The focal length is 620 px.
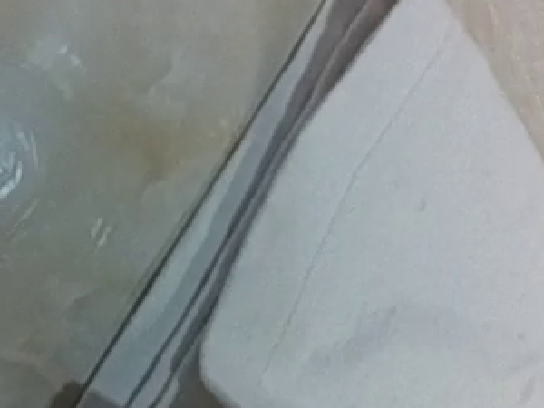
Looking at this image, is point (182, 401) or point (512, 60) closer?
point (182, 401)

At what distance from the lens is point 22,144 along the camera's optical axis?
0.333 feet

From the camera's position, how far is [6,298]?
0.335ft

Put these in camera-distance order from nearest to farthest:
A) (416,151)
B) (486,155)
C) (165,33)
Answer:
(165,33) → (416,151) → (486,155)

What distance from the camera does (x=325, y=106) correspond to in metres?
0.14

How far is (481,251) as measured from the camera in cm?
18.3

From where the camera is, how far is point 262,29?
0.426 ft

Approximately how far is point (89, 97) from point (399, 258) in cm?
9.0

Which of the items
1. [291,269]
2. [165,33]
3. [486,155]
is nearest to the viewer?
[165,33]

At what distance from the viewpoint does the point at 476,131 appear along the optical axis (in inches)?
6.85

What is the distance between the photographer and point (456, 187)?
0.17m

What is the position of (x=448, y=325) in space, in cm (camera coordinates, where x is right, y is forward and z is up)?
(5.3, 17.7, -3.5)

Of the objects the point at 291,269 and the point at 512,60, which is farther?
the point at 512,60

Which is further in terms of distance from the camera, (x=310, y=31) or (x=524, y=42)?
(x=524, y=42)

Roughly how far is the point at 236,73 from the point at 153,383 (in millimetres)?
67

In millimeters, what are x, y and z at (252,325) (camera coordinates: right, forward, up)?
(-4, 133, -26)

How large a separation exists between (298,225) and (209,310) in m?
0.03

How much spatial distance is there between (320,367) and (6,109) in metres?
0.09

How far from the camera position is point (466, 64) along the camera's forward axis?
6.61 inches

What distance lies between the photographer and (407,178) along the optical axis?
0.16 metres

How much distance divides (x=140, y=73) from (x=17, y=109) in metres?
0.03

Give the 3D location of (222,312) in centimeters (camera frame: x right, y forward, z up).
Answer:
(-1.0, 12.8, -2.3)

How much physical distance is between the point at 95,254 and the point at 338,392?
0.07m
